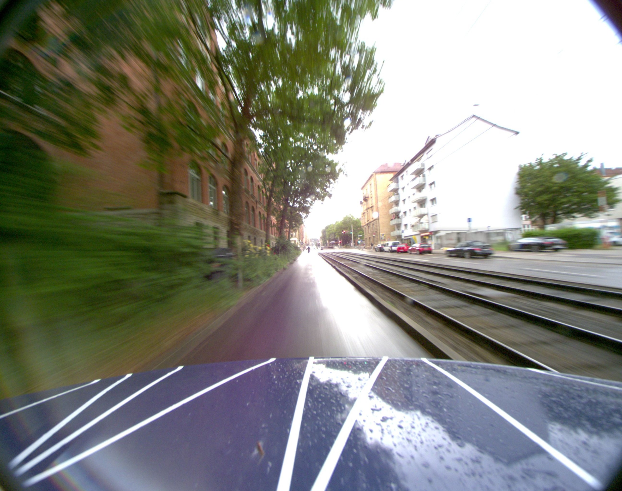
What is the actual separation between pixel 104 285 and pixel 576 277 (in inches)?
525

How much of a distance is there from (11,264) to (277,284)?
8.15 meters

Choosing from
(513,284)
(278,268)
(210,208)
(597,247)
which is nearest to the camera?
(513,284)

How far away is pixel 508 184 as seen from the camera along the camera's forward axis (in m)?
33.5

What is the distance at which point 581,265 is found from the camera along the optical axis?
10997 mm

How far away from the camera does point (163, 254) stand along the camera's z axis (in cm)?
396

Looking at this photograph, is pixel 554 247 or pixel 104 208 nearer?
pixel 104 208

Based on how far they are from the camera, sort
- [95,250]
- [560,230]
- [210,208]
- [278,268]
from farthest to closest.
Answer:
1. [560,230]
2. [210,208]
3. [278,268]
4. [95,250]

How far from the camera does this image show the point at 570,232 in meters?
21.3

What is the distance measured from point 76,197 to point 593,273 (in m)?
25.4

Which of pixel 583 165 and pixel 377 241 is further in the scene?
pixel 377 241

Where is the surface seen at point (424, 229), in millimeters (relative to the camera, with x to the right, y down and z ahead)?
(20181, -3354, 39184)

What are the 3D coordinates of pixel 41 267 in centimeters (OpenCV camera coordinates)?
(-274, 20, 221)

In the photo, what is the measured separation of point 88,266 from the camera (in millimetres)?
2813

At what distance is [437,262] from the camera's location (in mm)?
13827

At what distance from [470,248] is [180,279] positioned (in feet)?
72.4

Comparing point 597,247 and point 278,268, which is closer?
point 278,268

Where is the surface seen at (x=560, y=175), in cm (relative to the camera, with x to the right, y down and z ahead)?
(3316, -971, 2913)

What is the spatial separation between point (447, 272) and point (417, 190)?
35.5 meters

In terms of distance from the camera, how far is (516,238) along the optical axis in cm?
2989

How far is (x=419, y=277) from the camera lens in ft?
29.5

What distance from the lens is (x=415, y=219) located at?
38621 millimetres

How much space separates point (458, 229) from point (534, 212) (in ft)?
52.1
